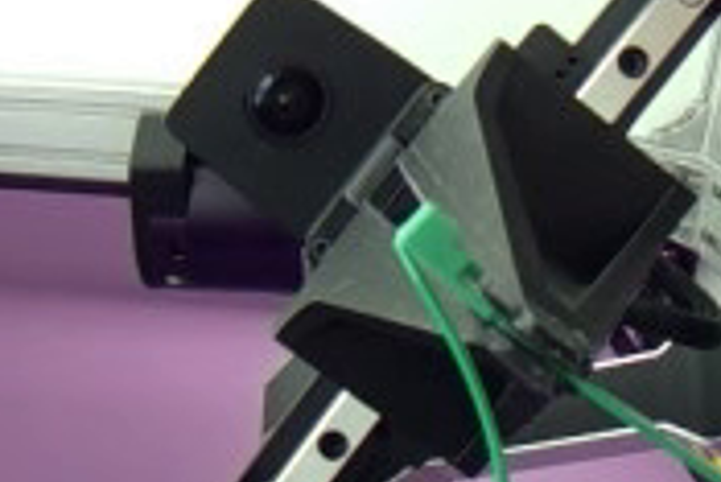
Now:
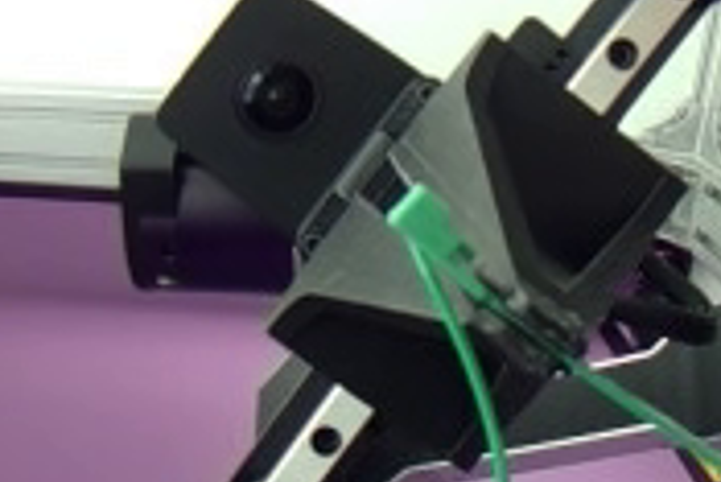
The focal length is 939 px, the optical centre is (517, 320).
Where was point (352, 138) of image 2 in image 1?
[361, 142]
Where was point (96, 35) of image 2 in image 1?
[108, 25]
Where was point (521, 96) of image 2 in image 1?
[530, 106]
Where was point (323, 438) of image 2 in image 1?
[330, 442]
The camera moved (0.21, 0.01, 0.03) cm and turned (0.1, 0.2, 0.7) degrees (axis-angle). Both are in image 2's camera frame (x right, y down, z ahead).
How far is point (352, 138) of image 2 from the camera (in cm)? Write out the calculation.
Same point in image 1: (361, 142)
Lens distortion: small
Corrected for the turn = (361, 142) rotated by (-0.1, -0.2, -0.7) degrees = (356, 146)
Shift in y = 146 - 138 = 8 px, too small to triangulate
Depth by eye ≈ 20.1 cm
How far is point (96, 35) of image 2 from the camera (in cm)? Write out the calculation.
Same point in image 1: (108, 25)
Lens distortion: too large to triangulate
Depth by eye ≈ 68.7 cm
